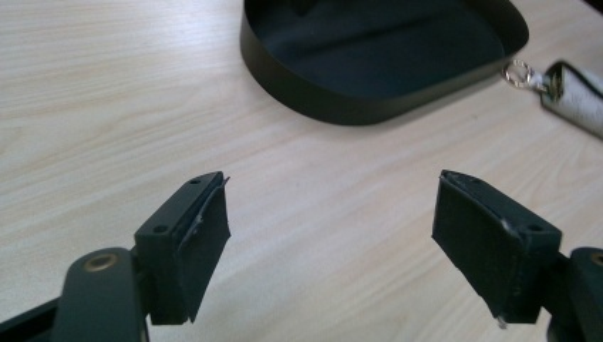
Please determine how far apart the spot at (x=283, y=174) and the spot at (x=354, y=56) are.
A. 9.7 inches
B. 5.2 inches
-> B. 5.2 inches
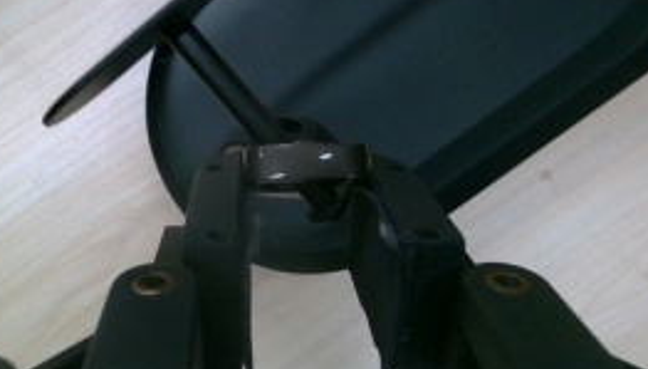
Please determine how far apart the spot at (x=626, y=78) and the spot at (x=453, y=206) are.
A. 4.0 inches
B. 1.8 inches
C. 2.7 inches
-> A. 4.0 inches
